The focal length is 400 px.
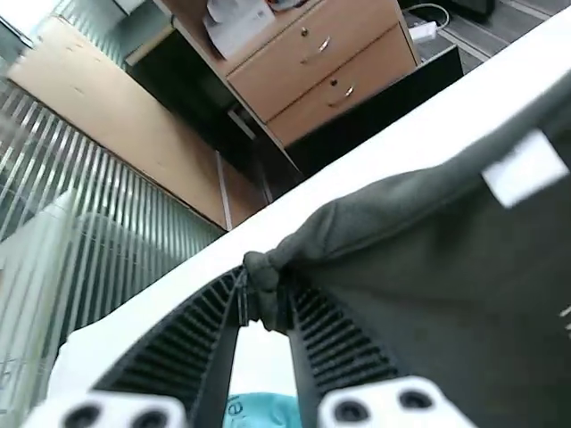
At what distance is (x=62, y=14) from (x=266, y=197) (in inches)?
39.22

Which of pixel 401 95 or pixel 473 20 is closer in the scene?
pixel 401 95

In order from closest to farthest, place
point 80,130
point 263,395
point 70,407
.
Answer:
point 70,407 < point 263,395 < point 80,130

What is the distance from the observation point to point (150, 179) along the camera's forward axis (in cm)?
119.6

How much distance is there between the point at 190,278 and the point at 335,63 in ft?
2.886

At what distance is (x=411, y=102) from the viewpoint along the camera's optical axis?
1.117 meters

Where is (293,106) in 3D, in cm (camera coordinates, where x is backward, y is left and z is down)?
(-123.8, -2.6, -33.1)

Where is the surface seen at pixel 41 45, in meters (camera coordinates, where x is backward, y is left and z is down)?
(-1.115, 0.675, -0.466)

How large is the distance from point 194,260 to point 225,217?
87.7 centimetres

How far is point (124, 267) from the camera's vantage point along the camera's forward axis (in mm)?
1012

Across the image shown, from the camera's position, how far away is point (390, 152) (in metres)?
0.473

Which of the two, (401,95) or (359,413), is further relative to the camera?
(401,95)

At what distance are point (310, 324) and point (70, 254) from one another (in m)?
0.939

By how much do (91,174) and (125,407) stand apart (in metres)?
1.123

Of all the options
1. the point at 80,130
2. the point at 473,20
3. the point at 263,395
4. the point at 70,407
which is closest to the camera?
the point at 70,407

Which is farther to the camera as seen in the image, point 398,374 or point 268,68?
point 268,68

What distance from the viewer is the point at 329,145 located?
44.06 inches

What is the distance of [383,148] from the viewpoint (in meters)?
0.480

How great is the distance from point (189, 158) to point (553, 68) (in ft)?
4.060

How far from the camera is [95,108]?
3.812 ft

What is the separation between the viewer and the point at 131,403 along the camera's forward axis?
0.233 feet

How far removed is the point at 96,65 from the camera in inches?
51.56

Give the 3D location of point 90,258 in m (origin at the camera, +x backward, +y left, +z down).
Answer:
(-0.940, 0.453, 0.102)
